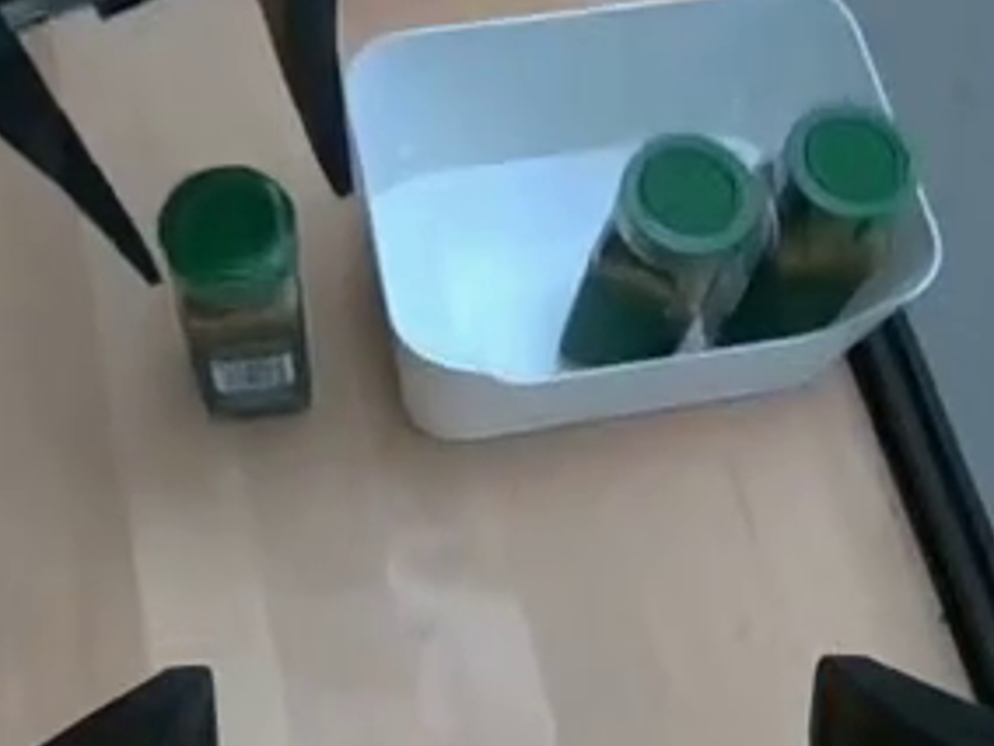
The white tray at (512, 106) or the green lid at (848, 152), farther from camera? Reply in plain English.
Farther: the white tray
